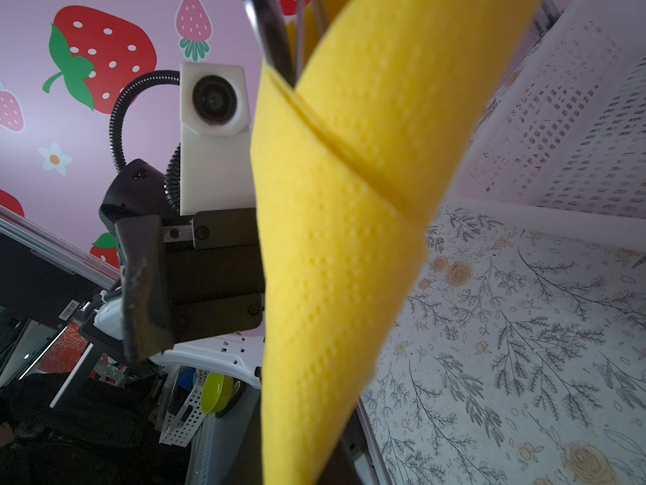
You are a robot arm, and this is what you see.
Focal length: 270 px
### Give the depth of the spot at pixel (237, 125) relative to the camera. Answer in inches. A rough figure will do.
6 inches.

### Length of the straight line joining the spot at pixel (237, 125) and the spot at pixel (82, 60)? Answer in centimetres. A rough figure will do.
58 centimetres.

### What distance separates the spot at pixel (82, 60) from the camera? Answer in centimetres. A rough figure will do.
46 centimetres.

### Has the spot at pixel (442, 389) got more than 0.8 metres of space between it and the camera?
No.

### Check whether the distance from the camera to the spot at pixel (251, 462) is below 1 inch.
No.

